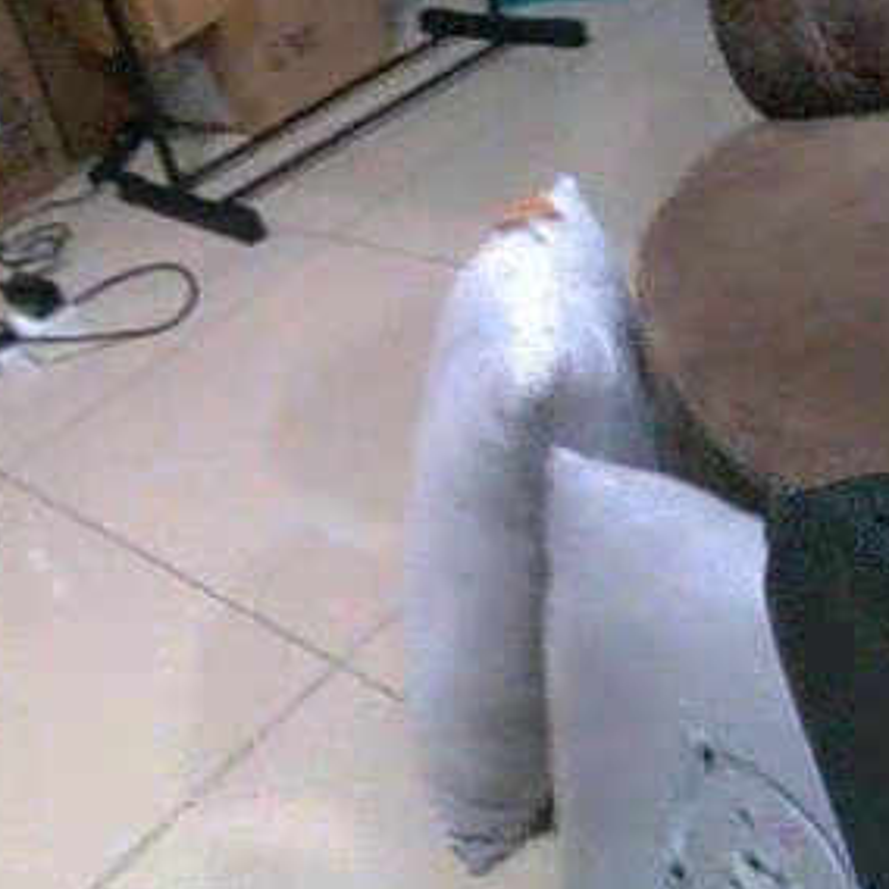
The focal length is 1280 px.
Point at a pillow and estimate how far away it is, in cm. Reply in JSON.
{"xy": [536, 374], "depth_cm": 68.6}
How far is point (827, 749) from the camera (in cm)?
9.1
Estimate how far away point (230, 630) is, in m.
1.171
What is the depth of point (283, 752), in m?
1.033
